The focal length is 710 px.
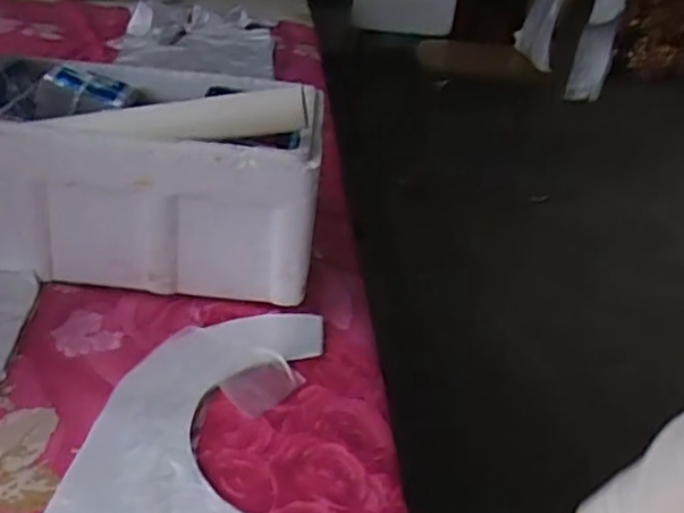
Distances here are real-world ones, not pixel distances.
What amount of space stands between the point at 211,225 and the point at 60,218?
0.133 m

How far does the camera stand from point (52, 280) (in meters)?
0.654

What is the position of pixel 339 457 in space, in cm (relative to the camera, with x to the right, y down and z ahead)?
(-0.2, 15.0, 53.2)

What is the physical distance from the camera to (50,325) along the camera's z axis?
61.1 centimetres

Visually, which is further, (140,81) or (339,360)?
(140,81)

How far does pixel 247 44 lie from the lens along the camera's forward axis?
61.55 inches

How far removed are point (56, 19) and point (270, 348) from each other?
112.6cm

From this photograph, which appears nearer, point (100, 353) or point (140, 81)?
point (100, 353)

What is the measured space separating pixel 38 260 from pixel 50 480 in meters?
0.236

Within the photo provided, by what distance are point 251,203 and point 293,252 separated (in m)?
0.064

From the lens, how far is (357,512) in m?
0.495

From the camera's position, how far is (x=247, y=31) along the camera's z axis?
5.521ft

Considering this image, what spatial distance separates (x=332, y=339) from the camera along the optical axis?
66.1 cm

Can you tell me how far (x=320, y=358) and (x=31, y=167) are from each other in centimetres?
29.7

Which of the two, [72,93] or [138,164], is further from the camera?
[72,93]

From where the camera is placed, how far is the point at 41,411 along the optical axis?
1.729 ft

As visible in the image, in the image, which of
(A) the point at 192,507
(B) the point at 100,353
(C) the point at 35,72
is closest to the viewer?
(A) the point at 192,507

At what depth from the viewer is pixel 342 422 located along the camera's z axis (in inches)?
22.32

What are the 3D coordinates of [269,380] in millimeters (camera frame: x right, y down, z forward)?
(-60, 103, 588)

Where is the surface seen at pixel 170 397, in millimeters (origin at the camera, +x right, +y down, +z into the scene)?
(-133, 110, 547)

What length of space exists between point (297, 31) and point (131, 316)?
1434mm

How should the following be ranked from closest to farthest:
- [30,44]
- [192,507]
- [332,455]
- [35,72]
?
[192,507] < [332,455] < [35,72] < [30,44]

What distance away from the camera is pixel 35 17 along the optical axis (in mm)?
1467
